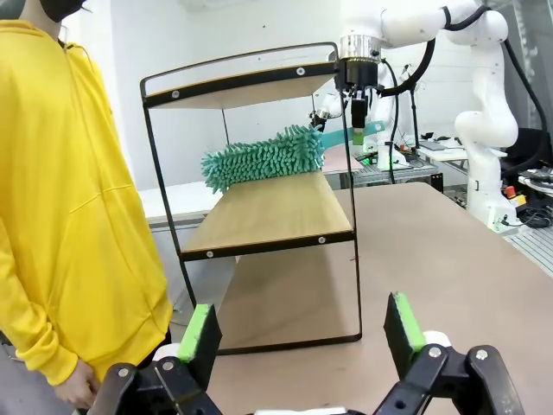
Seen from the camera, the spot at (132,39) lies at a depth of 177.2 centimeters.
Of the spot at (247,370) and the spot at (342,192), the camera is farther from the spot at (342,192).
The distance separating the spot at (49,254) and the spot at (247,370) is roughly 33.0 centimeters.
Out of the spot at (49,254) and the spot at (182,118), the one further from the camera is the spot at (182,118).
The photo places the spot at (264,343) at a depth of 41.5 centimeters.
